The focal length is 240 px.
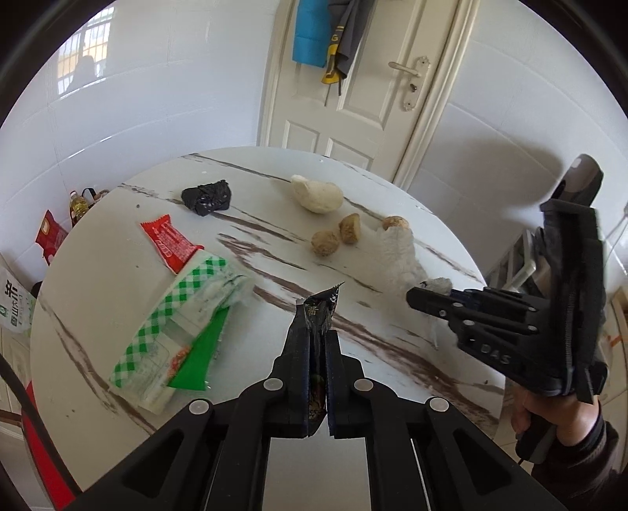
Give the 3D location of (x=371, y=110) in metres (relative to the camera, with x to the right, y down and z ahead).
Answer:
(0.234, -0.675, 0.839)

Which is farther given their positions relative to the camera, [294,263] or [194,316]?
[294,263]

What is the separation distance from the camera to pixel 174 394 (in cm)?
14.2

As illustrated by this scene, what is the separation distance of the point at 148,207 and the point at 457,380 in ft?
1.325

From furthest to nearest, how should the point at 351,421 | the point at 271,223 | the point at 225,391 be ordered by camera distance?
the point at 271,223 > the point at 225,391 > the point at 351,421

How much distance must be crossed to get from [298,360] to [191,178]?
0.330 meters

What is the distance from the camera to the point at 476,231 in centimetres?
79.4

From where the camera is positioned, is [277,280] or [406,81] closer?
[277,280]

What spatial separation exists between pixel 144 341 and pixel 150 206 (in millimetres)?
196

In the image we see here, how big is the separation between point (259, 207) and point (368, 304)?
175 millimetres

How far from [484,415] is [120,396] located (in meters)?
0.319

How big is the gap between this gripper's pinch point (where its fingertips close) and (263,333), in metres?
0.076

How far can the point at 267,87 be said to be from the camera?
1.091m

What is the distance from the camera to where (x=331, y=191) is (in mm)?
287

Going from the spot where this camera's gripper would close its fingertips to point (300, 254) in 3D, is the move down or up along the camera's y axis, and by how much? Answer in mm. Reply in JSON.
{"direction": "up", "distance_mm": 56}

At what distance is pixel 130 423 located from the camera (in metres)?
0.117

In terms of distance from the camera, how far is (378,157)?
0.942 meters

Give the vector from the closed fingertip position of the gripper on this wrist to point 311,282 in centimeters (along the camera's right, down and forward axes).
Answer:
(-0.3, -2.7, 10.4)

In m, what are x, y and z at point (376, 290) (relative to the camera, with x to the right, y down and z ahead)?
(0.062, 0.017, 0.243)

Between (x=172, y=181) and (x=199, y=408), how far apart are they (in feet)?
1.124

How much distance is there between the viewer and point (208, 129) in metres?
1.100

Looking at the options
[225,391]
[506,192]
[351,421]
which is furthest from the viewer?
[506,192]

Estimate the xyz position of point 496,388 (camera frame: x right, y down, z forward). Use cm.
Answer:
(19.4, 12.2, 18.9)

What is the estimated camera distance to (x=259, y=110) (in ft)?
4.027

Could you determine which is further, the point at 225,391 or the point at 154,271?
the point at 154,271

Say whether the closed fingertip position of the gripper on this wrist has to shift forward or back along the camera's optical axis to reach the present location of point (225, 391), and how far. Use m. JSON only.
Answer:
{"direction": "forward", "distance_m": 0.025}

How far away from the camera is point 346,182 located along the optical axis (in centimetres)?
37.1
